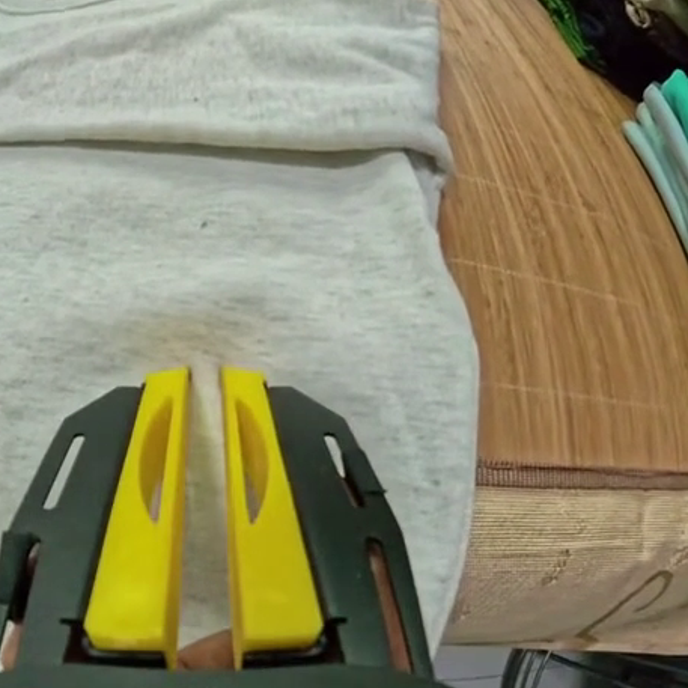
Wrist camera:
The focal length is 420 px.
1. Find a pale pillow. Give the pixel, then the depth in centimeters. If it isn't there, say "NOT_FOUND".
NOT_FOUND
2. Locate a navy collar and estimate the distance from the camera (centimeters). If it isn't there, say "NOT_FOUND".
NOT_FOUND
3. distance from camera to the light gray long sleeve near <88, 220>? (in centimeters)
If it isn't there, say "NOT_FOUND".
About 19.5 centimeters.
